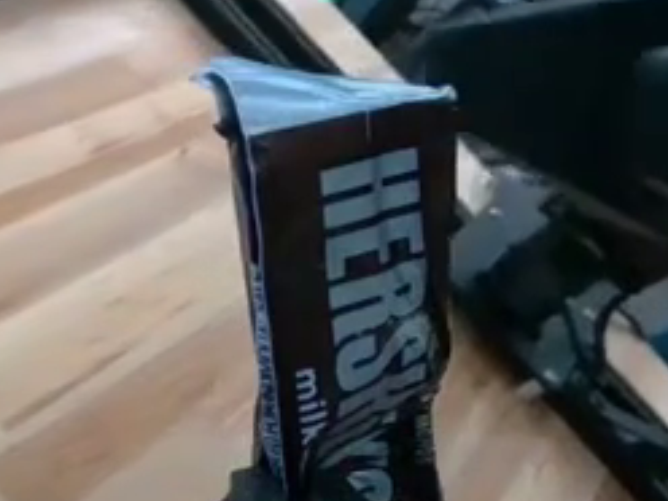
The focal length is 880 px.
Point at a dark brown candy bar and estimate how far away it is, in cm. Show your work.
Pixel: (338, 141)
Edge pixels: (321, 470), (329, 77)
Size in pixels = sqrt((329 - 321)^2 + (470 - 77)^2) = 393 px
Actual size: about 4.2 cm
Depth = focal length * actual size / size in pixels = 880 * 4.2 / 393 = 9.4 cm
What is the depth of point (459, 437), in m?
0.553
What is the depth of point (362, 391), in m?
0.098
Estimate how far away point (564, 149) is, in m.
0.132
